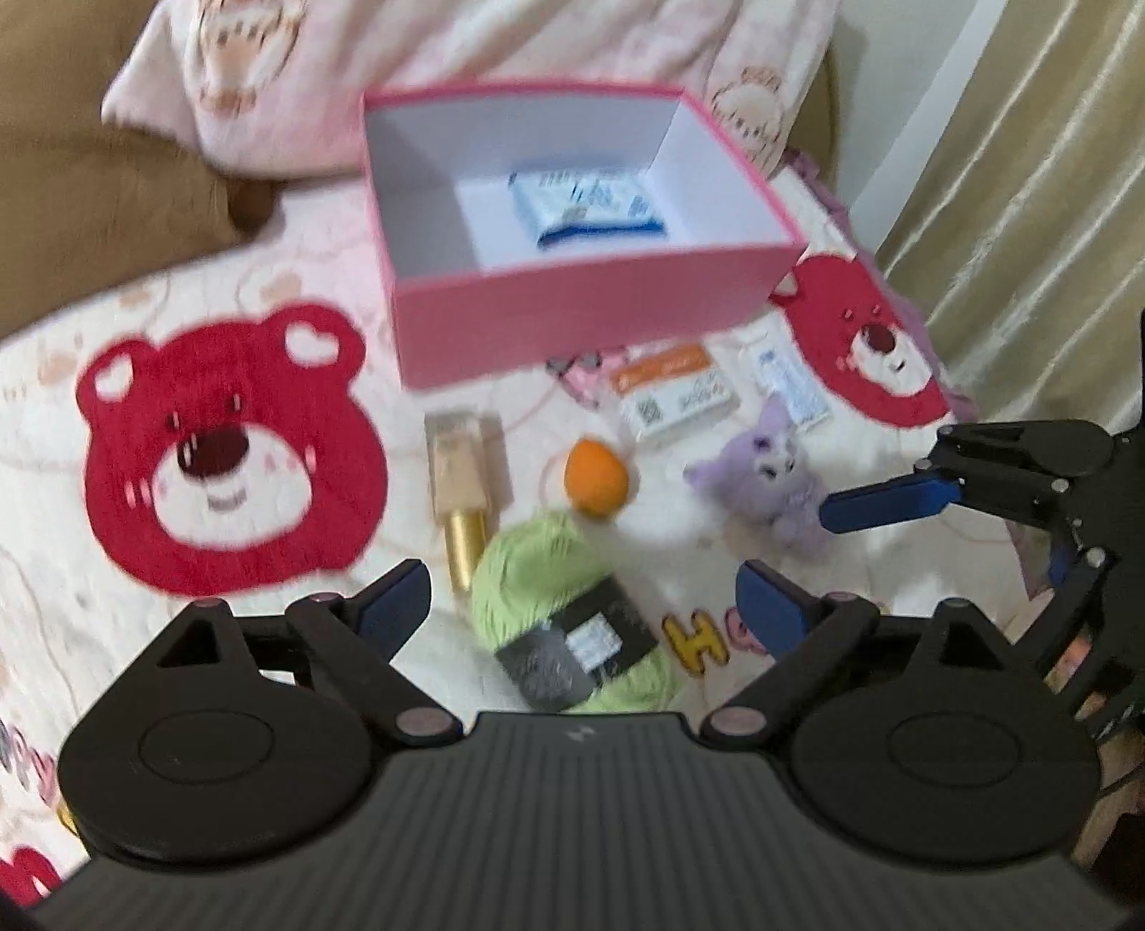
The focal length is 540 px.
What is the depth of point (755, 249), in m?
0.317
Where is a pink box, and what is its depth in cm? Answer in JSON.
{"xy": [573, 315], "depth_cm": 31.8}
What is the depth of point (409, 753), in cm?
5.3
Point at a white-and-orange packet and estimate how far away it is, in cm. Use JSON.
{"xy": [673, 394], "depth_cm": 35.2}
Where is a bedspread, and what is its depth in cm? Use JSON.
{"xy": [237, 344], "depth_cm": 31.6}
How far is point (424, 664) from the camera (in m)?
0.265
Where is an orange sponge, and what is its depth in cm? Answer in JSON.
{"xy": [595, 465], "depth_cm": 31.9}
